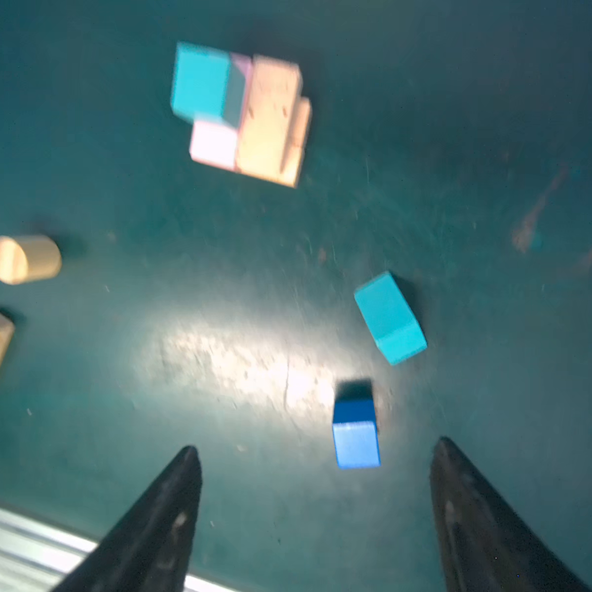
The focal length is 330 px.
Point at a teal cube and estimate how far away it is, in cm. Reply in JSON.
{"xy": [206, 79], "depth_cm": 17.7}
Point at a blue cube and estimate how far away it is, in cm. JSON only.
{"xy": [388, 315], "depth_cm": 22.2}
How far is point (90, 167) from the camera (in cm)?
25.2
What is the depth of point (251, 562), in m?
0.287
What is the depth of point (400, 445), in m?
0.255
